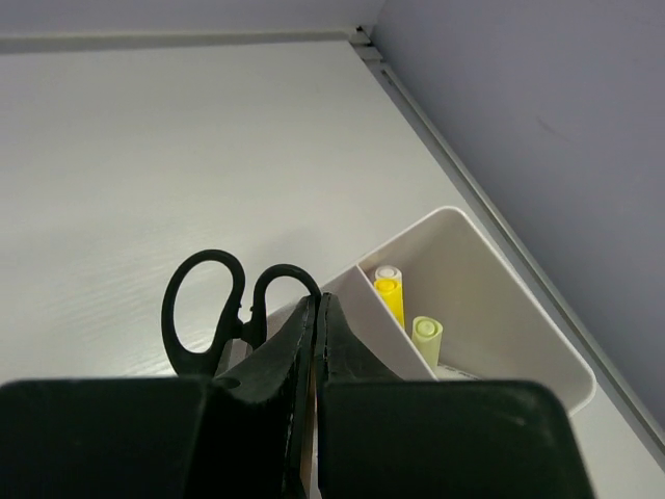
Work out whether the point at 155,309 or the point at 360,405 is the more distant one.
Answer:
The point at 155,309
